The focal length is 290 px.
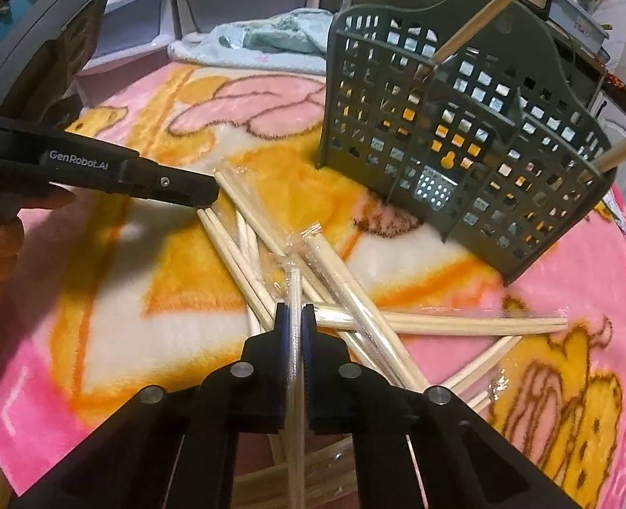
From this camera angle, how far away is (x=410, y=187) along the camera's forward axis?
0.183 m

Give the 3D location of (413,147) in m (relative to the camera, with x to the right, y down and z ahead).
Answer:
(0.061, -0.063, 0.158)

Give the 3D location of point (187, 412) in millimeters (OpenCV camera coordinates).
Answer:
(-34, 44, 66)

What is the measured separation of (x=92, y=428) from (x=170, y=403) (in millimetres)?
100

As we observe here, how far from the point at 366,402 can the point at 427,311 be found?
4.09 inches

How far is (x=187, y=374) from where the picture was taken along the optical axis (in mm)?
128

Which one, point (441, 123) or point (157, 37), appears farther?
point (157, 37)

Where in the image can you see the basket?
(462, 139)

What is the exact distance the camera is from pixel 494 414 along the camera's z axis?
12.6 centimetres

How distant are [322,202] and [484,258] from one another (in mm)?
122

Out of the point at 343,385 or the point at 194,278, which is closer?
the point at 343,385

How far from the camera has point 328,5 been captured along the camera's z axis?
509mm

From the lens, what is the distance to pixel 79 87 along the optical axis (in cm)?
52.7

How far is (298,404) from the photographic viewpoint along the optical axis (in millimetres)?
114

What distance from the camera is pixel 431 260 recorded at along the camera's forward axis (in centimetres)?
17.8

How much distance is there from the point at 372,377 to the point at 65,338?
0.571ft

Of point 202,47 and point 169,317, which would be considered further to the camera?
point 202,47

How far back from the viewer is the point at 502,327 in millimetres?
147
